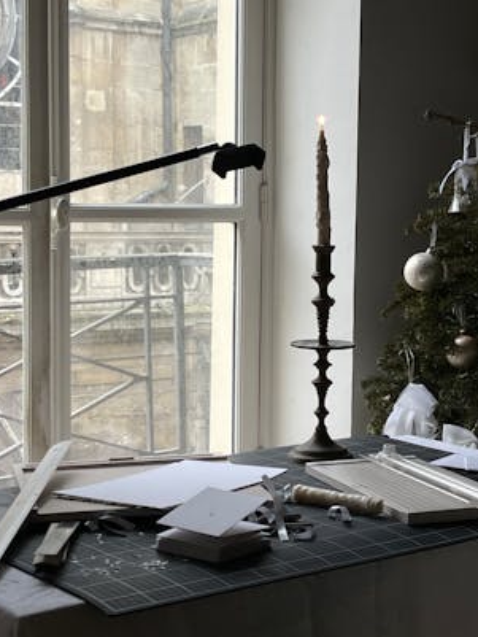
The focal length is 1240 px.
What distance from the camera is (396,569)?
1.53 meters

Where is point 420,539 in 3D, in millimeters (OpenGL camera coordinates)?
(231, -282, -1580)

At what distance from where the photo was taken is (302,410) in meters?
2.99

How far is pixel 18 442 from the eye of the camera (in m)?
2.78

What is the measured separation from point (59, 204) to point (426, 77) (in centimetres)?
90

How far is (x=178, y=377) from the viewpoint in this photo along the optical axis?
296 cm

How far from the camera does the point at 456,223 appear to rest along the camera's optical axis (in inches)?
96.9

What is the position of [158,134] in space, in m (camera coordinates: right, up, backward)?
(-0.19, 0.42, -2.87)

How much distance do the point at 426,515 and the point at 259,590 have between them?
1.03 feet

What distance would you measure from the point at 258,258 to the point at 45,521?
59.1 inches

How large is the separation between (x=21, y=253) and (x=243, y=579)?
1456 mm

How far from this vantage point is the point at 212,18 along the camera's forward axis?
2.93 m

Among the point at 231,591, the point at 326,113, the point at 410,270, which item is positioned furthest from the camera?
the point at 326,113

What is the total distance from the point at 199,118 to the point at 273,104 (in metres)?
0.21

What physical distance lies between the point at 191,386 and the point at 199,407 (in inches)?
2.3

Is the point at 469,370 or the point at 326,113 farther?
the point at 326,113

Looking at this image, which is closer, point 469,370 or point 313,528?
point 313,528

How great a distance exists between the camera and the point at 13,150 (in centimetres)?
269

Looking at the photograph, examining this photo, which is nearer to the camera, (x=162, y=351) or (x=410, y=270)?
(x=410, y=270)

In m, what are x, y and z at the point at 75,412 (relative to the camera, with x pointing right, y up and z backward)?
(-0.37, -0.21, -2.83)

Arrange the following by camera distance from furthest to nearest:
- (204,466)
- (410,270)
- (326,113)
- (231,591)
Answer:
(326,113) > (410,270) > (204,466) > (231,591)

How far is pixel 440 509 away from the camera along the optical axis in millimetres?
1652

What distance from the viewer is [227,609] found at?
55.1 inches
